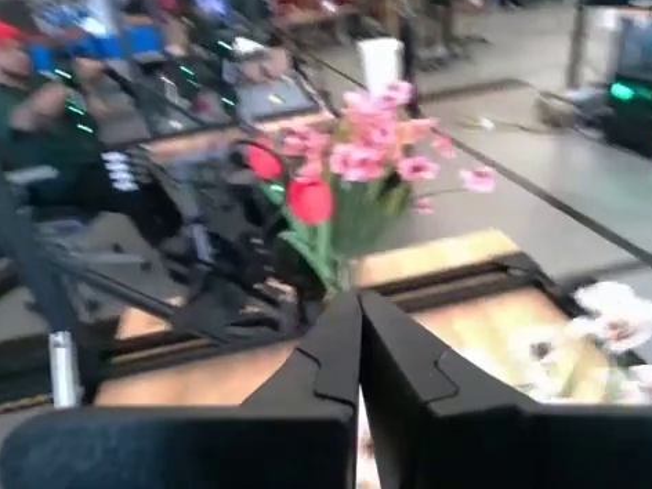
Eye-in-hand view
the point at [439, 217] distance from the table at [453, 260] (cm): 187
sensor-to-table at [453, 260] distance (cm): 82
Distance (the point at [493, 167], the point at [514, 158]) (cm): 20
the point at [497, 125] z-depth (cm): 372
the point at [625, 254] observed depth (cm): 210
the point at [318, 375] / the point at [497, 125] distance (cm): 404
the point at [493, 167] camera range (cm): 309
